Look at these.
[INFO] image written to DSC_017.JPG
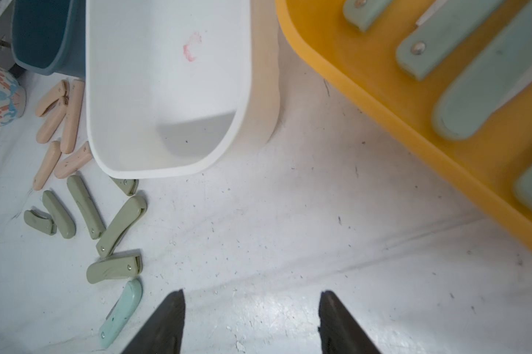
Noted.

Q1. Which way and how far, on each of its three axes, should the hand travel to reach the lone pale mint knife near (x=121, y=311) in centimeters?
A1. left: 14.1 cm, down: 16.4 cm and forward: 10.7 cm

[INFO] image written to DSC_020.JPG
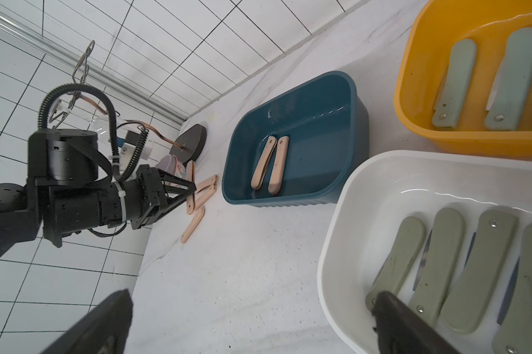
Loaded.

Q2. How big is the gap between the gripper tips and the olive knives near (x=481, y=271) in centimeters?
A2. 21.3 cm

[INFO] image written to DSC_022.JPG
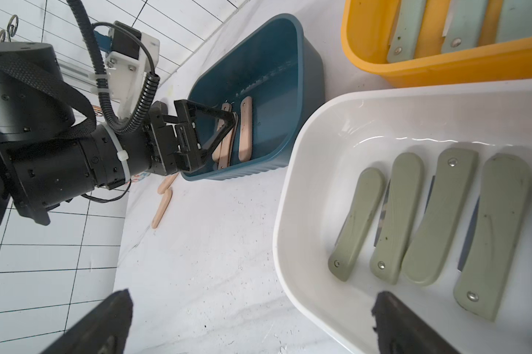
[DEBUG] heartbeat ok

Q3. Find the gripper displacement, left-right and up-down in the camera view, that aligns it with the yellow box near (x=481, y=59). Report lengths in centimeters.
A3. right: 13.1 cm and up: 7.5 cm

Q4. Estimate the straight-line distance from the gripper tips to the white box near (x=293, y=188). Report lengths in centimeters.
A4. 14.0 cm

